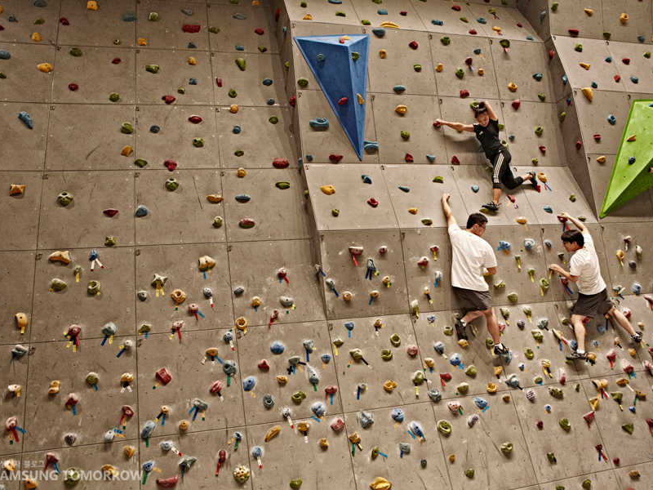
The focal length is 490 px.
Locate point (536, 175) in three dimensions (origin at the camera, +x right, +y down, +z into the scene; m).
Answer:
(2.57, -0.84, 5.95)

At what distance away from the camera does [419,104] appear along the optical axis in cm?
582

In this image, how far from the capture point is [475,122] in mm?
5903

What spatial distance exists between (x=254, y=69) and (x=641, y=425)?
574 centimetres

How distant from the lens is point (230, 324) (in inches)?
180

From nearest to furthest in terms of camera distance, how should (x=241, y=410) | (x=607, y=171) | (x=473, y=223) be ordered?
(x=241, y=410), (x=473, y=223), (x=607, y=171)

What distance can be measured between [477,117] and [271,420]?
407 cm

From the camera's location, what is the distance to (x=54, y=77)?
509 centimetres

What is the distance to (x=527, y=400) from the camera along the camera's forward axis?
16.0 ft

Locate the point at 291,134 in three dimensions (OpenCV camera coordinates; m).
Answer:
(-0.40, -1.27, 5.59)

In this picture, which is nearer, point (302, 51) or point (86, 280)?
point (86, 280)

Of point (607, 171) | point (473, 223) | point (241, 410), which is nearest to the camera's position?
point (241, 410)

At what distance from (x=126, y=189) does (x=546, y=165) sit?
4925mm

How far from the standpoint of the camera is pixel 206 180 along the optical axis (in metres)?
5.08

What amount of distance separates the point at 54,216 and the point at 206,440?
249cm

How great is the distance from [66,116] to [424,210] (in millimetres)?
3840

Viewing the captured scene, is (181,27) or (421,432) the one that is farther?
(181,27)

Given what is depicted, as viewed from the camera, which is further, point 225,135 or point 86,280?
point 225,135

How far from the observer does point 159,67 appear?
5.43m

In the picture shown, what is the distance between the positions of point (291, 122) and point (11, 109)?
2820 mm

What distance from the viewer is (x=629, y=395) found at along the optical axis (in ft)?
16.8

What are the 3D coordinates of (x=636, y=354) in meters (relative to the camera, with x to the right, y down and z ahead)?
(3.40, 1.21, 5.34)

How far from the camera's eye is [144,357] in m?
4.30
